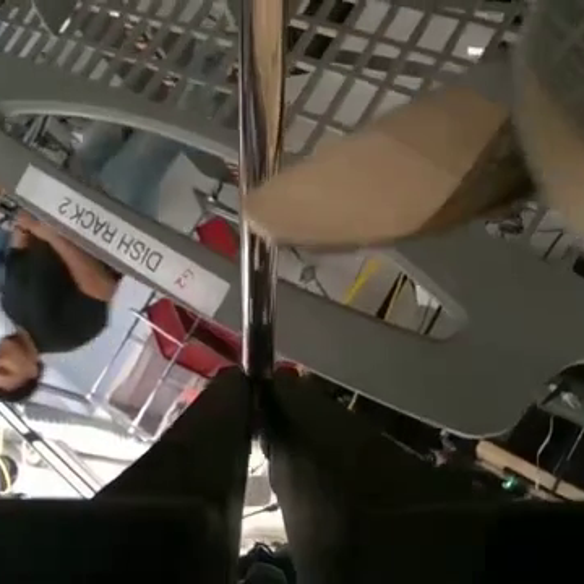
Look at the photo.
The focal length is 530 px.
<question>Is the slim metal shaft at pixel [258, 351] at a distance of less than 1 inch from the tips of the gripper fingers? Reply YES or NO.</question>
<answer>YES.</answer>
